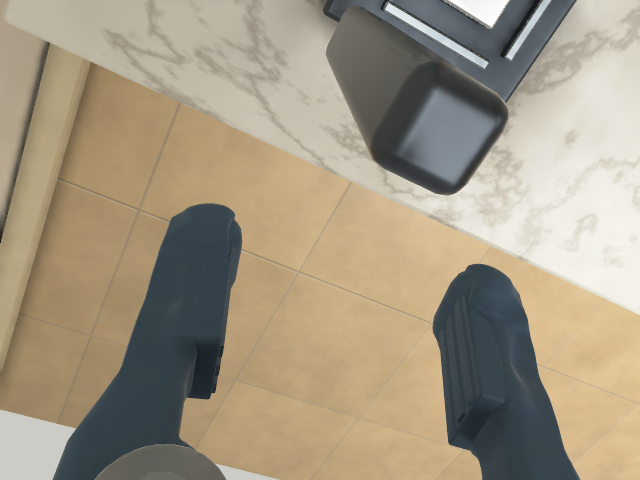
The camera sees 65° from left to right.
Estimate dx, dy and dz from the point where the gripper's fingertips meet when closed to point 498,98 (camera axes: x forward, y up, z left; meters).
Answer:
(0.021, 0.049, -0.046)

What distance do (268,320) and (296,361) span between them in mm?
206

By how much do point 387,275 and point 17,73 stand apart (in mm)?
1096

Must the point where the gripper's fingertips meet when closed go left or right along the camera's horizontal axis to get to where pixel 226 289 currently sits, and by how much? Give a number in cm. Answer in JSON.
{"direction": "left", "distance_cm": 2.3}

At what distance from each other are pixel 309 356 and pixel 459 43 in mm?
1474

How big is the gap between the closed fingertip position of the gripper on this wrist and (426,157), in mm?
48

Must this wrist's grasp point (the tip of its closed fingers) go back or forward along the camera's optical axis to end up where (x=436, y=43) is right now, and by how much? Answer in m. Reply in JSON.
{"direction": "forward", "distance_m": 0.240}

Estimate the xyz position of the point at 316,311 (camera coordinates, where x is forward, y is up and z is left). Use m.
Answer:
(1.624, -0.233, 0.011)

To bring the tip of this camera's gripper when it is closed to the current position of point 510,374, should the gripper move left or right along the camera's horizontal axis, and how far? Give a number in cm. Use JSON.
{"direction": "right", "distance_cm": 3.1}

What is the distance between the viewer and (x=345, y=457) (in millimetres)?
2007

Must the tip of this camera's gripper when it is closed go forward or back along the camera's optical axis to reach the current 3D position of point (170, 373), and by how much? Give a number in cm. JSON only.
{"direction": "back", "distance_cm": 4.5}

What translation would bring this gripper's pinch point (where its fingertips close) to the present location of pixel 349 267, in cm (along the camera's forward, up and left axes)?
(142.4, -7.7, -8.6)

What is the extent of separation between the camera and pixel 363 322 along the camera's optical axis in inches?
65.41

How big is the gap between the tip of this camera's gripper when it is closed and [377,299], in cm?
151.7

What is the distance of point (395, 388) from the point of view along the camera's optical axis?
72.03 inches

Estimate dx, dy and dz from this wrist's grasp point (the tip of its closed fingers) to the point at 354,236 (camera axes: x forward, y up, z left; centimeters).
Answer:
(136.9, 1.9, -9.8)

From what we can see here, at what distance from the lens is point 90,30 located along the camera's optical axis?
360 mm

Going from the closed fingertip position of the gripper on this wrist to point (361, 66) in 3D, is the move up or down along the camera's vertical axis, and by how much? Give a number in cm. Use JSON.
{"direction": "up", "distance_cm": 7.6}

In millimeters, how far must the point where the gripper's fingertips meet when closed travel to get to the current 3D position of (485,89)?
70

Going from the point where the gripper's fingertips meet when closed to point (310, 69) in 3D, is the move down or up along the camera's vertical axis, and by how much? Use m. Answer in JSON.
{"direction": "up", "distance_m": 0.140}
